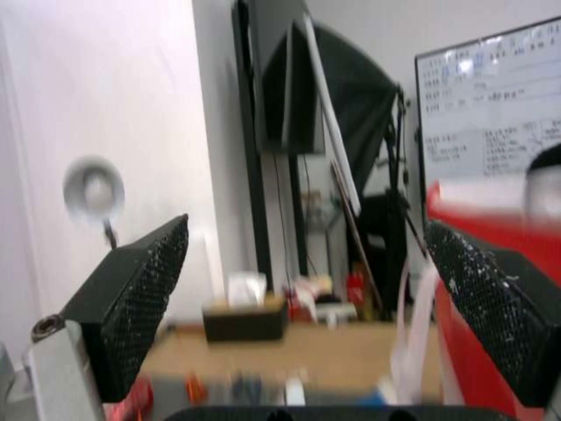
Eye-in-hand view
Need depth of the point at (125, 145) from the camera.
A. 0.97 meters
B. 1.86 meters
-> A
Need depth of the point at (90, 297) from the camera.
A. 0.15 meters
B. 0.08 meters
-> B
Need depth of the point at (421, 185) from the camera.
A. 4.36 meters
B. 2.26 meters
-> B
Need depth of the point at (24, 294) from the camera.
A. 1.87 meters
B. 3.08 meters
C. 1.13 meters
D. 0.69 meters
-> C
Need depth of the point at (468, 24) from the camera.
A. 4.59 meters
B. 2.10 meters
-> B
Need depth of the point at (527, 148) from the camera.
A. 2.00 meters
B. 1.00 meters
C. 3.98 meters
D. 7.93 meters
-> A
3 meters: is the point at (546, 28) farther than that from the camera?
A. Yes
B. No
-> B
